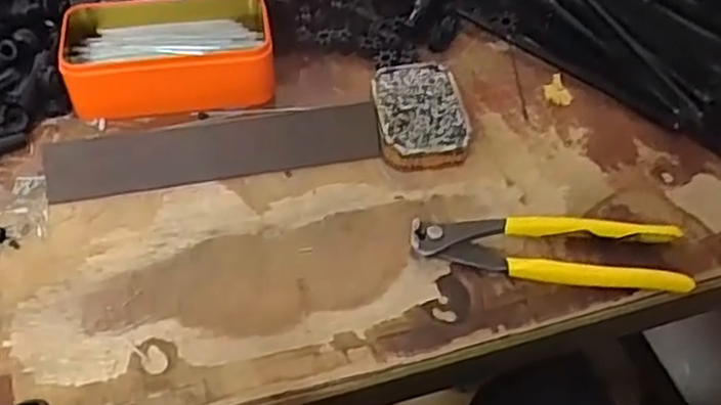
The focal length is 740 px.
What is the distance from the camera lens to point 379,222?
0.476m

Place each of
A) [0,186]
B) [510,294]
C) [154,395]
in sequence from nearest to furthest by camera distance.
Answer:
[154,395] < [510,294] < [0,186]

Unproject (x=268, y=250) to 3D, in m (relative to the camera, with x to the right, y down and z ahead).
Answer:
(-0.057, 0.030, 0.459)

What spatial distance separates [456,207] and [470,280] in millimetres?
60

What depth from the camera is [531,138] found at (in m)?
0.520

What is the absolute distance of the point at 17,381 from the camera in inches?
15.55

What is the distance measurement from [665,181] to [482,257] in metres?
0.143

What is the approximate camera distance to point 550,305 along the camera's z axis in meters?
0.431

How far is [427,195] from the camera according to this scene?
48.7cm

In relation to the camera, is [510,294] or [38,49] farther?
[38,49]

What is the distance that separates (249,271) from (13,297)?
136 millimetres

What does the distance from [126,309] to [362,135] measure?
0.192 meters

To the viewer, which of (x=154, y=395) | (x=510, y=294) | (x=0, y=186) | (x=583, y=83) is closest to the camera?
(x=154, y=395)

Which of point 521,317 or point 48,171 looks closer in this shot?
point 521,317

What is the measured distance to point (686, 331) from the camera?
3.037 ft

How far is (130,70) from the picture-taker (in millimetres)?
502

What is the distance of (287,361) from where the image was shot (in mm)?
411

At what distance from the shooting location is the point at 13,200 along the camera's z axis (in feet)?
1.560

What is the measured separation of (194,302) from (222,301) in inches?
0.66

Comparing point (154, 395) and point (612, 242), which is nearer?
point (154, 395)

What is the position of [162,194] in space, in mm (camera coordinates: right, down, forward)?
(-129, -5, 482)

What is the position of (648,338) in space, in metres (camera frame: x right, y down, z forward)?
(0.391, 0.184, 1.001)

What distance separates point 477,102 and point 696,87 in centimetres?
15.4
